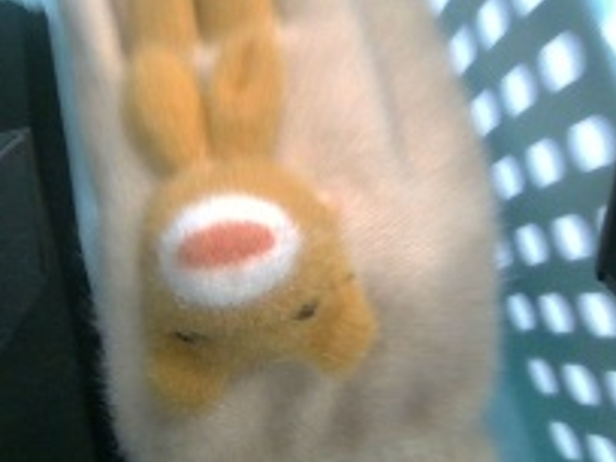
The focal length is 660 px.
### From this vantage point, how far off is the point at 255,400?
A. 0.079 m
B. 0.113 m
B. 0.113 m

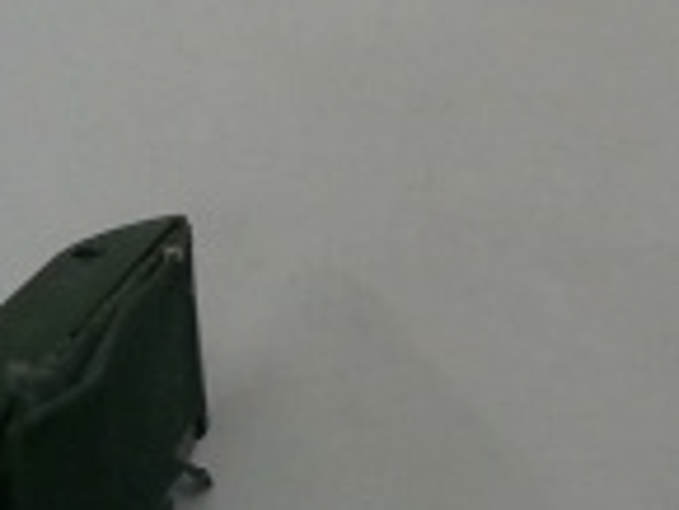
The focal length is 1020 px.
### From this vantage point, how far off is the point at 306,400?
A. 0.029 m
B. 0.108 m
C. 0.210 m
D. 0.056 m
B. 0.108 m

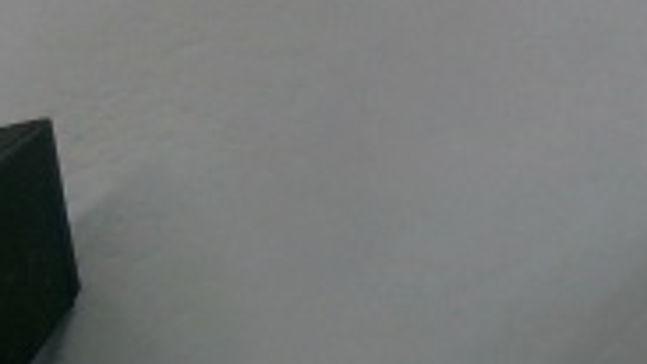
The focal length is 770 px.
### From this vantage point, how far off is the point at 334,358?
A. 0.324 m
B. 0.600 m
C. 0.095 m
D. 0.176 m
C. 0.095 m

